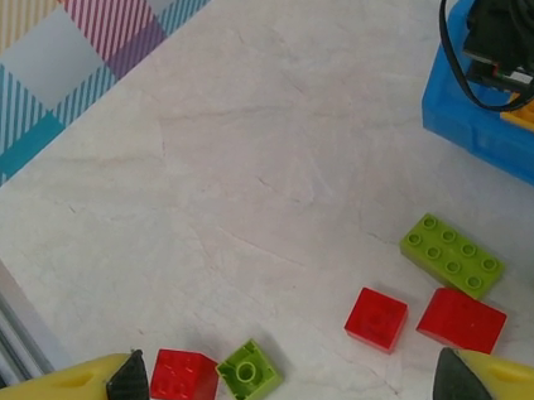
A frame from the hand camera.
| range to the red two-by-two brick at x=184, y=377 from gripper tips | 25.1 cm |
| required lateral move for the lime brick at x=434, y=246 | Right |
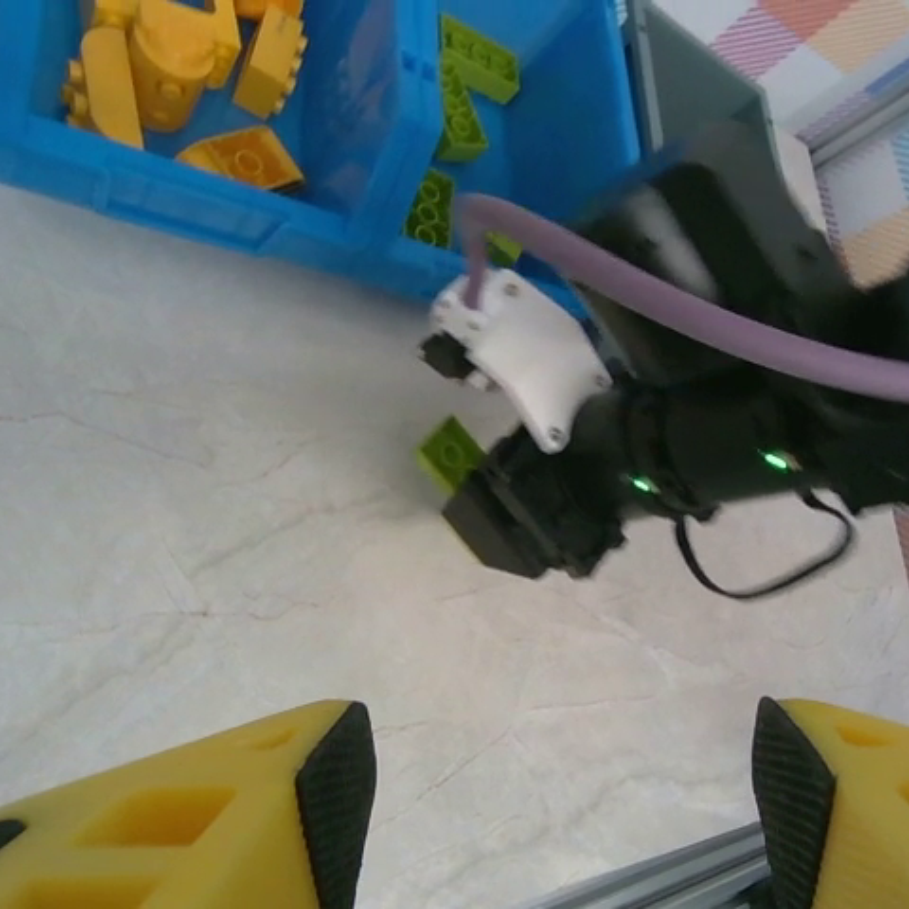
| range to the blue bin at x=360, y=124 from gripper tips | 34.2 cm |
